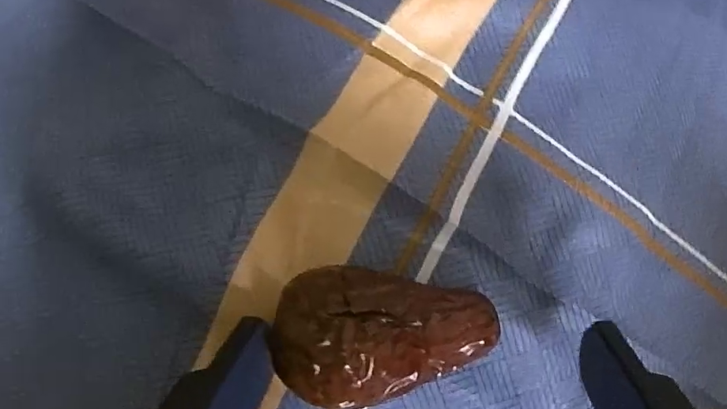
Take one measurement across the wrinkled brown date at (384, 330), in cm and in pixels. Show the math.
Physical span ≈ 3.0 cm
Edge pixels: (384, 270), (384, 402)
Span in the image = 402 - 270 = 132 px
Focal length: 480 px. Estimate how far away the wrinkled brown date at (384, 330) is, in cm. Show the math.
Distance = focal length × physical span / span in the image = 480 × 3.0 / 132 = 10.9 cm
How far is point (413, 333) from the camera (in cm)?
10.3
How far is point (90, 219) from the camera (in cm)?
11.3
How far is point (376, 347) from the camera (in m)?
0.099
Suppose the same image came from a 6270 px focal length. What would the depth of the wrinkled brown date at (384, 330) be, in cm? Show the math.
Distance = focal length × physical span / span in the image = 6270 × 3.0 / 132 = 142.5 cm
